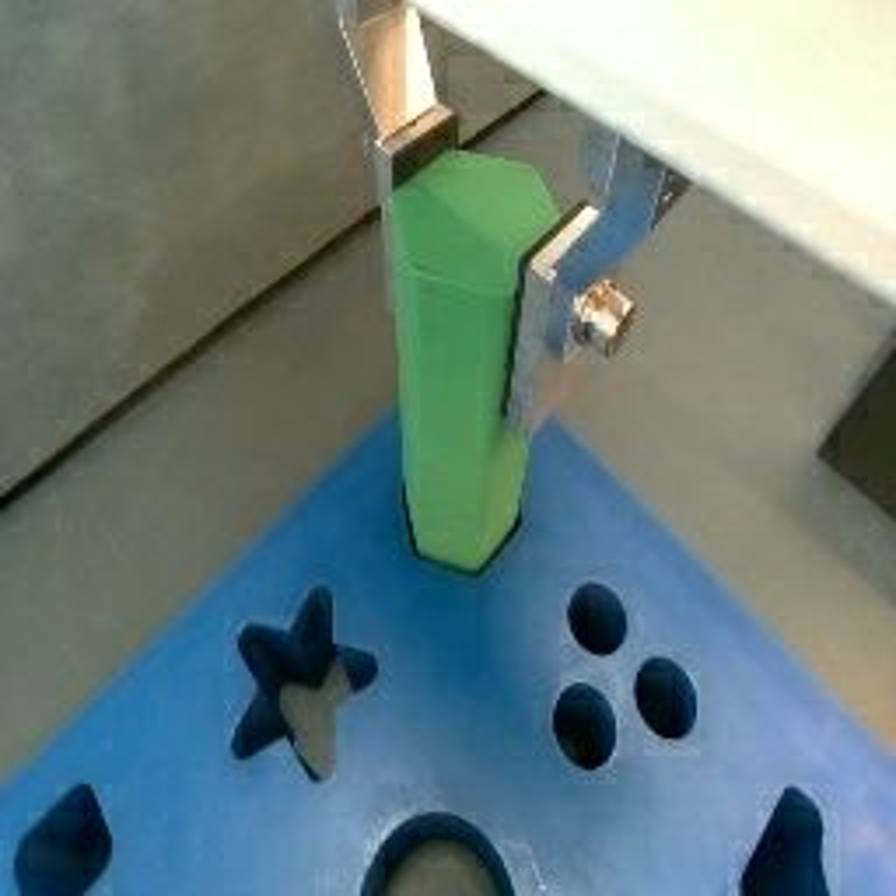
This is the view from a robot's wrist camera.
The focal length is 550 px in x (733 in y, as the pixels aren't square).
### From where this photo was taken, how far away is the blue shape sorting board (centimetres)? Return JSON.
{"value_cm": 17.1}

